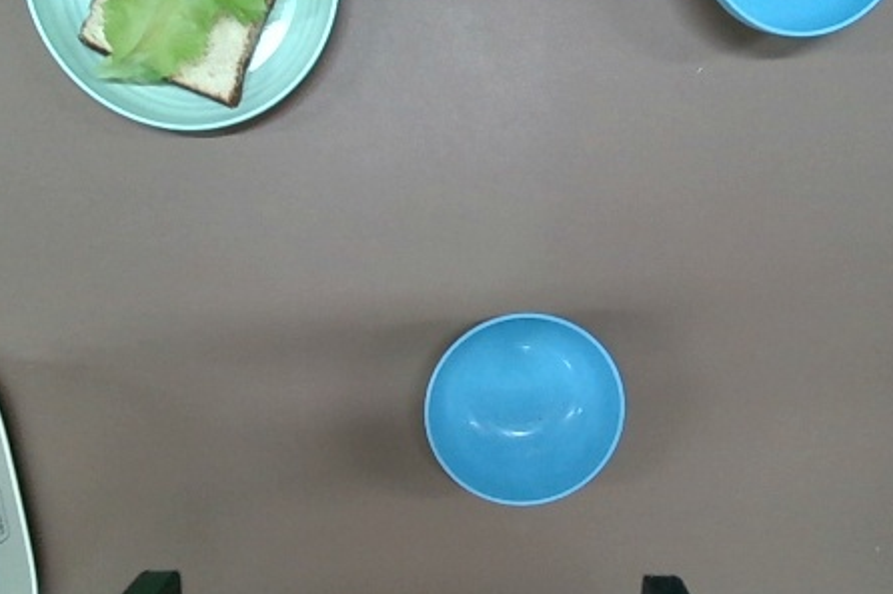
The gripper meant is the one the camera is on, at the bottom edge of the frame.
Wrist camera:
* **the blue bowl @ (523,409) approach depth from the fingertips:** 39 centimetres
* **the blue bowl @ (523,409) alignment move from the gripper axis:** 5 centimetres to the right, 5 centimetres down
